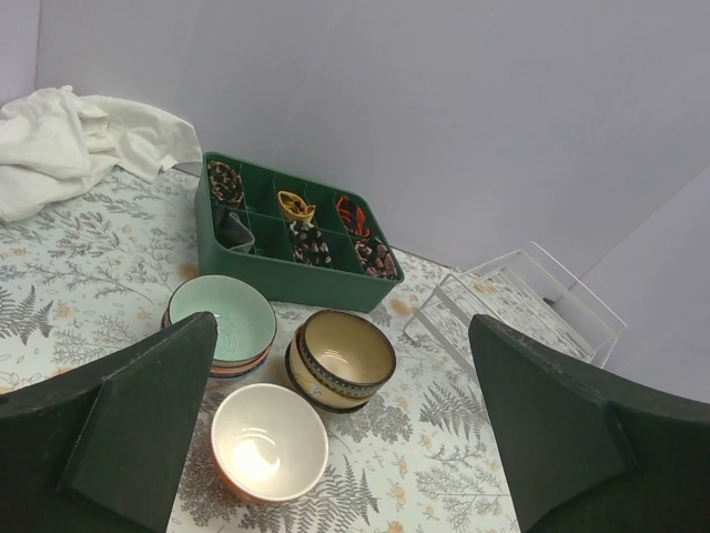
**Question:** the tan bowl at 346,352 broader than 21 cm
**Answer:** No.

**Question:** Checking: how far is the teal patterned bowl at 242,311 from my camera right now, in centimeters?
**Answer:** 49.6 cm.

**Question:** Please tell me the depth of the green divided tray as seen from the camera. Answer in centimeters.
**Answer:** 57.0 cm.

